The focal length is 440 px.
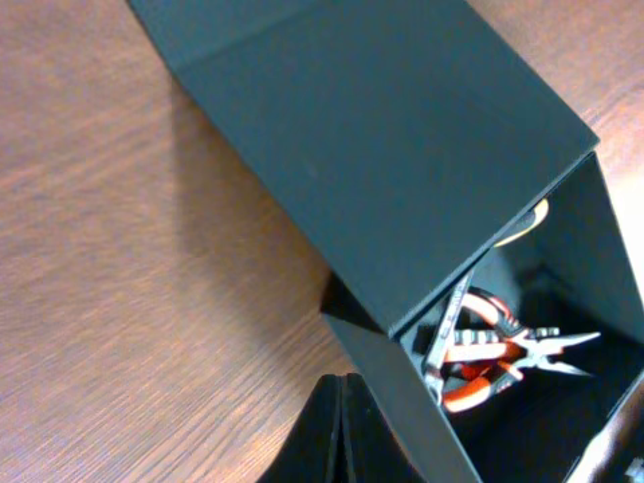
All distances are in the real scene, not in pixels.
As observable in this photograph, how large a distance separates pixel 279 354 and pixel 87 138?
160 millimetres

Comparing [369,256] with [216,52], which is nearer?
[369,256]

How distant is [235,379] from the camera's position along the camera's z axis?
0.260 meters

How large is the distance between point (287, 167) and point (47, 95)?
118 millimetres

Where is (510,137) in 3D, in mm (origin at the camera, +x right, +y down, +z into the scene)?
(116, -64, 262)

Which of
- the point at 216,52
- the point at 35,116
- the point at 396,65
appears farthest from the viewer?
the point at 396,65

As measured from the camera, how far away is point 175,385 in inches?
9.66

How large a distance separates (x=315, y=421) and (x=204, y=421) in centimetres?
20.9

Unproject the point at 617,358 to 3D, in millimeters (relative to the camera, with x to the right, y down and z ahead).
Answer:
(242, 96, 341)

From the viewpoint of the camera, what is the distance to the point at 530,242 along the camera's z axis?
0.371m

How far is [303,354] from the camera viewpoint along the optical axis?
28.0 cm

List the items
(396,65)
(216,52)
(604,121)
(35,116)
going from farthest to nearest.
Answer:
(604,121)
(396,65)
(216,52)
(35,116)

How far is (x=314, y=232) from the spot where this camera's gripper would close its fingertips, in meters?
0.129

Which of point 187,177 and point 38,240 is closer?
point 38,240

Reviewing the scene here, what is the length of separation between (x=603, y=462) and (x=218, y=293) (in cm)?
45.6

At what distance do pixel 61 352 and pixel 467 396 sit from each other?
0.258 m

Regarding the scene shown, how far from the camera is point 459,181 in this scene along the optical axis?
244 mm

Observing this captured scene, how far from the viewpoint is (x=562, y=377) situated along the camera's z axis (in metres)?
0.355

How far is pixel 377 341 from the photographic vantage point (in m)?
0.232

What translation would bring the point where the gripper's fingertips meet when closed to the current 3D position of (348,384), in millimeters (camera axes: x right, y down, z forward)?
(1, -6, -11)

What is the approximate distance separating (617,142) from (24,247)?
1.645 feet

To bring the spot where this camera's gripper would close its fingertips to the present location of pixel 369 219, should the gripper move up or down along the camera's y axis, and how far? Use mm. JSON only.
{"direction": "up", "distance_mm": 45}

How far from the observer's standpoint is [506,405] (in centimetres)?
36.2

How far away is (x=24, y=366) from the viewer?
21.4cm

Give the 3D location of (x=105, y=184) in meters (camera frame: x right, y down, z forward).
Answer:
(-0.109, -0.029, 0.226)

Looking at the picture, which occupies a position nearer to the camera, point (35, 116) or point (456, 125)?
point (35, 116)

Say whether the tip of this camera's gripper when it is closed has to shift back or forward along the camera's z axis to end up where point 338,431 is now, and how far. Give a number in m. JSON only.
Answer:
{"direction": "back", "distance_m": 0.027}
